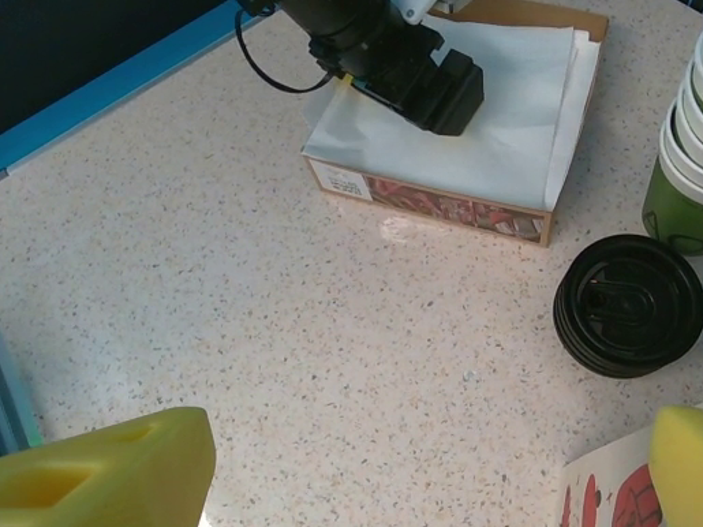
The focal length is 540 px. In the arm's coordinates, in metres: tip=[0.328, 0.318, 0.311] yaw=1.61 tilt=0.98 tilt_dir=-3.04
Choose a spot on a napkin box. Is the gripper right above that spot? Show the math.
Napkin box: at (434, 191)
Going straight down, the gripper lands at: (471, 511)
Error right in the image: about -0.017 m
Error up in the image: about 0.217 m
Image right, in the arm's axes = (cos(yaw), sin(yaw)) = (cos(1.61), sin(1.61)) = (-0.039, 0.999)
Image up, in the arm's axes = (-sin(yaw), cos(yaw)) = (-0.999, -0.039)
Move = error right * image right + error up * image up = -0.017 * (-0.039, 0.999) + 0.217 * (-0.999, -0.039) = (-0.216, -0.025) m
Goal = tip + move = (0.328, 0.318) + (-0.216, -0.025) = (0.112, 0.293) m
Distance to move = sqrt((-0.216)^2 + (-0.025)^2) = 0.217 m
Lined up (within 0.02 m)? 0.217 >= 0.02, so no
